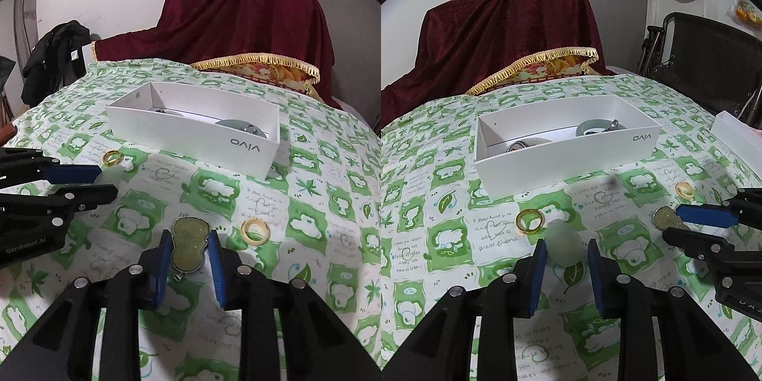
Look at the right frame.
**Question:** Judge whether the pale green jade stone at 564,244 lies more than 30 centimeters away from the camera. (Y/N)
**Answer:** N.

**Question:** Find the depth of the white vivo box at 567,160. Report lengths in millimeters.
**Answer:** 154 millimeters.

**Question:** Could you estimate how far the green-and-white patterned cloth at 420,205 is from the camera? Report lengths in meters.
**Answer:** 0.138 meters.

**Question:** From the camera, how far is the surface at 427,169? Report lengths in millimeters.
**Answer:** 174 millimeters.

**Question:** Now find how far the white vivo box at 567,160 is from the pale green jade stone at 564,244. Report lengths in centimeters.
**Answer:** 7.1 centimeters.

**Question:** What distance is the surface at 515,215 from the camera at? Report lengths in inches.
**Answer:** 5.6 inches.

